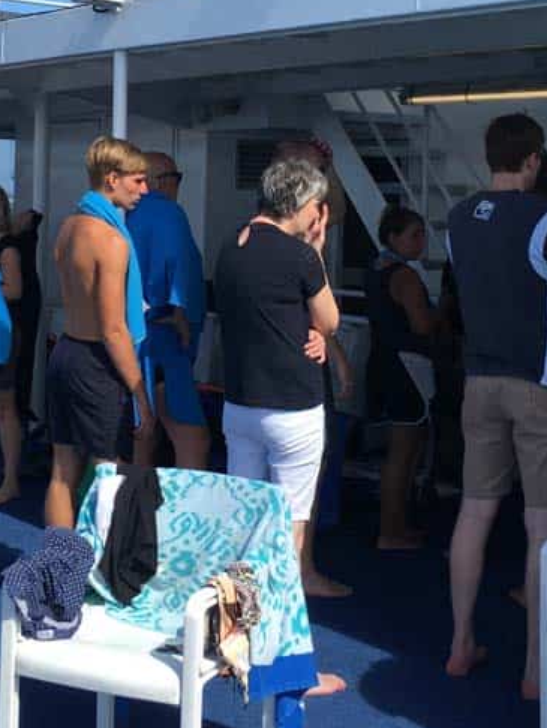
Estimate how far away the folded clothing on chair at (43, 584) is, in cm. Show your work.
Endpoints: (48, 529), (48, 640)
Real size ~ 30.9 cm
Apparent size = 640 - 529 = 111 px
Focal length ~ 1260 px
Depth = focal length * real size / apparent size = 1260 * 30.9 / 111 = 350.8 cm
